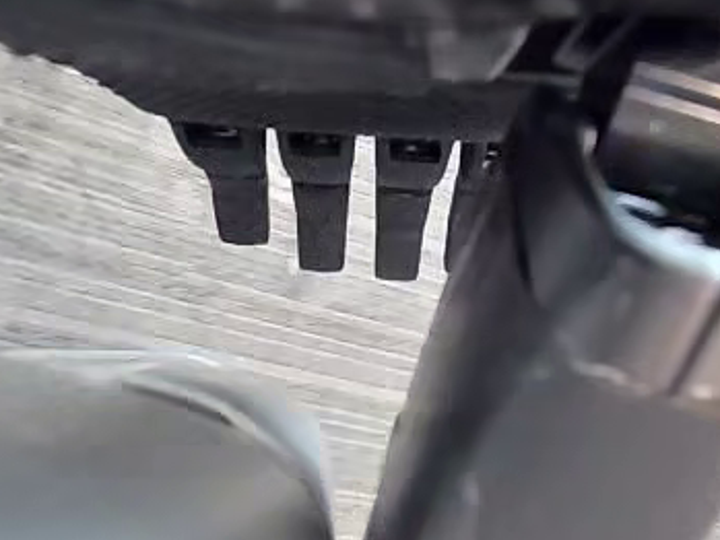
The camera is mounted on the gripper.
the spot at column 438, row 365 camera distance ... 7.4 cm
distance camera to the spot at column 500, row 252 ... 6.1 cm
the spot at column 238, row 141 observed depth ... 12.0 cm
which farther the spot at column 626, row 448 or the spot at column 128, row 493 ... the spot at column 128, row 493
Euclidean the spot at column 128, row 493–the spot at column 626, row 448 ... 12.5 cm
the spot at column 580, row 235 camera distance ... 5.2 cm
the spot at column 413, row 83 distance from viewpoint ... 6.5 cm
